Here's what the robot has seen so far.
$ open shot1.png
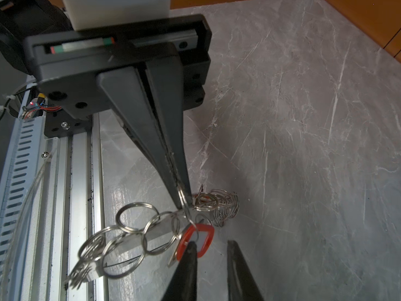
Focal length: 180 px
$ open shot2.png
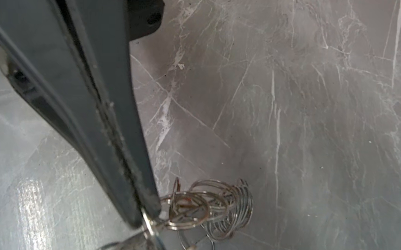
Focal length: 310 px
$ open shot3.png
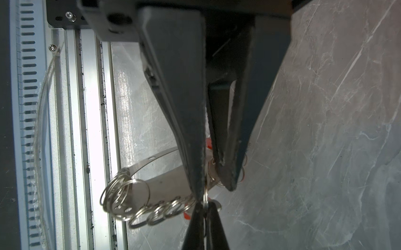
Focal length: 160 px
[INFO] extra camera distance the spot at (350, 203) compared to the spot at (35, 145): 56 mm
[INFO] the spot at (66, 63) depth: 246 mm
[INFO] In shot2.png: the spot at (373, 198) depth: 270 mm
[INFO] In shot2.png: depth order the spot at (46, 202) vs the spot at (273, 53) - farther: the spot at (273, 53)
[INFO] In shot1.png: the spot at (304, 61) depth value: 421 mm
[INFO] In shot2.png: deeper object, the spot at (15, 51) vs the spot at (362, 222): the spot at (362, 222)
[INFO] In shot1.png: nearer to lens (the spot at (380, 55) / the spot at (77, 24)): the spot at (77, 24)
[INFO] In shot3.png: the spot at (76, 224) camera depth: 239 mm
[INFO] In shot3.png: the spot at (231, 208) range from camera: 263 mm
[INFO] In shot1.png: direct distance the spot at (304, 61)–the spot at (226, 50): 189 mm
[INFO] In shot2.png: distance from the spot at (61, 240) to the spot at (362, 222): 233 mm
